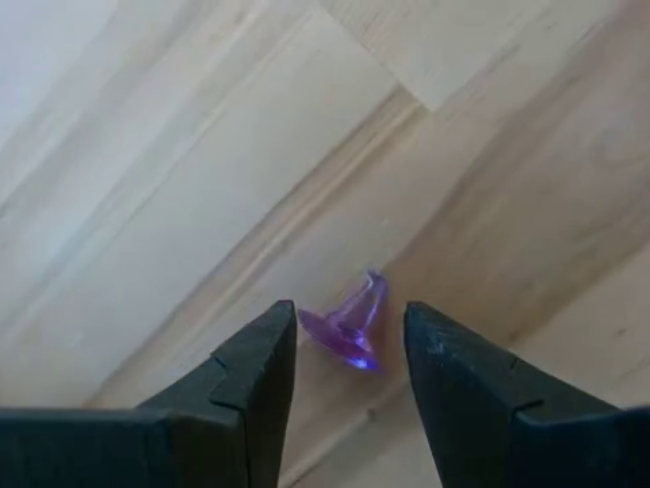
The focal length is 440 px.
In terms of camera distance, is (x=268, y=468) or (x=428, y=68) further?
(x=428, y=68)

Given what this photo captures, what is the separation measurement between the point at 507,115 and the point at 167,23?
0.095 metres

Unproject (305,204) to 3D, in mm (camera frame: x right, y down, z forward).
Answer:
(-5, -10, 116)

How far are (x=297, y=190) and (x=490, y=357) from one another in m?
0.064

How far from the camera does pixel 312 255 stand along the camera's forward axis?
4.56 inches

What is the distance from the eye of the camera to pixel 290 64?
116mm

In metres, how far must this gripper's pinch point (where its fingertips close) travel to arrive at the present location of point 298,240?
0.027

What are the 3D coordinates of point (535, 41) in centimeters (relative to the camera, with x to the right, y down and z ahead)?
(5.0, -4.8, 10.4)

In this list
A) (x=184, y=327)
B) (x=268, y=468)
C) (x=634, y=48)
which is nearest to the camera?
(x=268, y=468)

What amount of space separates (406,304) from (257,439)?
58mm

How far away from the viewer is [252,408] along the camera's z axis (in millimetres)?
60

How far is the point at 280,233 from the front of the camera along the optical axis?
4.62 inches

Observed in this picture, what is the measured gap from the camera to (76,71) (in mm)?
128

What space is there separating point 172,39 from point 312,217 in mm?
64

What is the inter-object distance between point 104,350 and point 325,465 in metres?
0.072

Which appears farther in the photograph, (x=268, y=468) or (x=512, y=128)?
(x=512, y=128)

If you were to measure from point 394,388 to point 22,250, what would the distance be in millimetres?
119

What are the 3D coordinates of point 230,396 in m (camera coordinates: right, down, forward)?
(-0.013, 0.021, 0.061)

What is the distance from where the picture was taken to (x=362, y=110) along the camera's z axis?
0.112 metres

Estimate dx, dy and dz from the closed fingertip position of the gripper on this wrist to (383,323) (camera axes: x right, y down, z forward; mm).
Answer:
(7, 0, 3)

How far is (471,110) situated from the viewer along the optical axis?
107 mm

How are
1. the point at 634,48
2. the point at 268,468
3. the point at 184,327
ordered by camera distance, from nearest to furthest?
the point at 268,468
the point at 634,48
the point at 184,327

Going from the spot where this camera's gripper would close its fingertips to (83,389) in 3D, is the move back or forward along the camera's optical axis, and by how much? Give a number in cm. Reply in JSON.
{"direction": "forward", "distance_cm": 2.1}

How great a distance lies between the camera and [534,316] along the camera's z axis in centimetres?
10.6

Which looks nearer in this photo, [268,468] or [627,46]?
[268,468]

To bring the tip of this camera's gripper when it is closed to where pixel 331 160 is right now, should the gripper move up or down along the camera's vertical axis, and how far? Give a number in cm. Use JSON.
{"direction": "up", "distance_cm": 4.2}

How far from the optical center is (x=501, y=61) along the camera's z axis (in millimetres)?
106
